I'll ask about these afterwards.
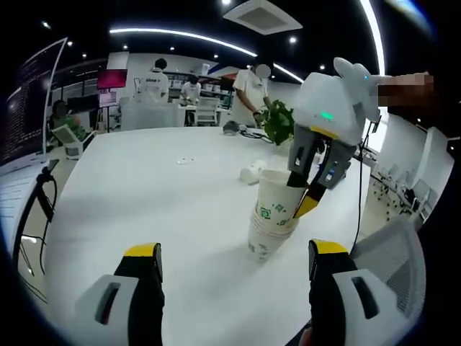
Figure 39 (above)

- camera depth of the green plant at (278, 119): 30.3 in
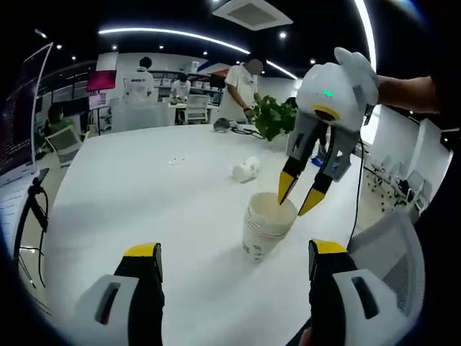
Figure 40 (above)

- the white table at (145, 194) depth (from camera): 13.9 in
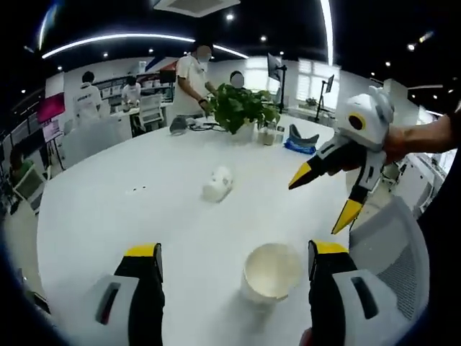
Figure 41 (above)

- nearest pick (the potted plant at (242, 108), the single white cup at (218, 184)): the single white cup
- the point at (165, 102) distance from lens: 124.0 in
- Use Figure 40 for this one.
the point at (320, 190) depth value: 6.7 in
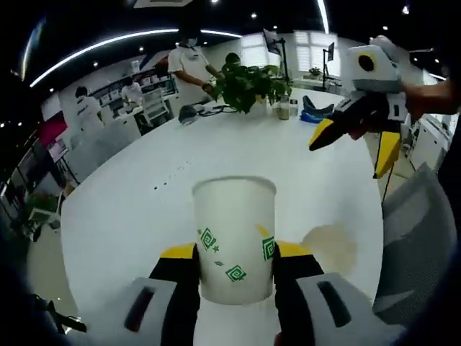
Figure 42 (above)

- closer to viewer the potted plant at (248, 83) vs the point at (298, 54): the potted plant at (248, 83)
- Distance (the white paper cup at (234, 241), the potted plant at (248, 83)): 26.5 in
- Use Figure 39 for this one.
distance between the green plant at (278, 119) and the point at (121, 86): 106.8 in
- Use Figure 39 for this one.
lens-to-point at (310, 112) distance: 4.2 in
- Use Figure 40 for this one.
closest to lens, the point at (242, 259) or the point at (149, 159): the point at (242, 259)
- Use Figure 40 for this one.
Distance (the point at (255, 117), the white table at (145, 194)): 29.8 in
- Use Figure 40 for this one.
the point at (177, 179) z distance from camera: 17.5 in
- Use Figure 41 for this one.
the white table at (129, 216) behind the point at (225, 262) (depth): 2.5 in
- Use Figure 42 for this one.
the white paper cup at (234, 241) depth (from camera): 3.4 in
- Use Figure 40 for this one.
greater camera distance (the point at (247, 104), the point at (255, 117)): the point at (247, 104)
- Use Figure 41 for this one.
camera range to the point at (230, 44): 152.6 in
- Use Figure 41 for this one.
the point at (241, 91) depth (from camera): 27.5 in
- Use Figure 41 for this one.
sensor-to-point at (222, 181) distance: 15.5 in
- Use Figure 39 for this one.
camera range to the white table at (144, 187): 14.8 in
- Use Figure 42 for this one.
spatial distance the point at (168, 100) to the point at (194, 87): 68.2 in
